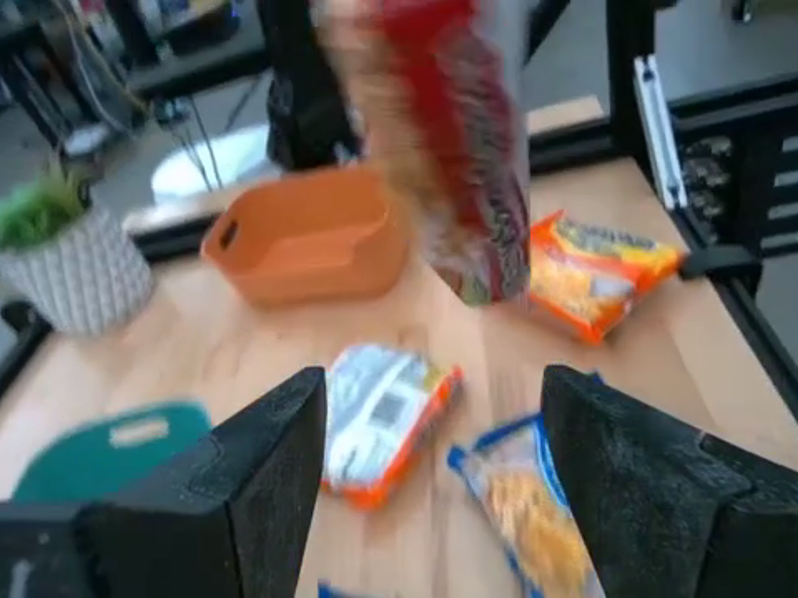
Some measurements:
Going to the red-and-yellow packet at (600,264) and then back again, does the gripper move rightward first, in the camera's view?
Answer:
Yes.
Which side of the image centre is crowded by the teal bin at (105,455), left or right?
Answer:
Left.
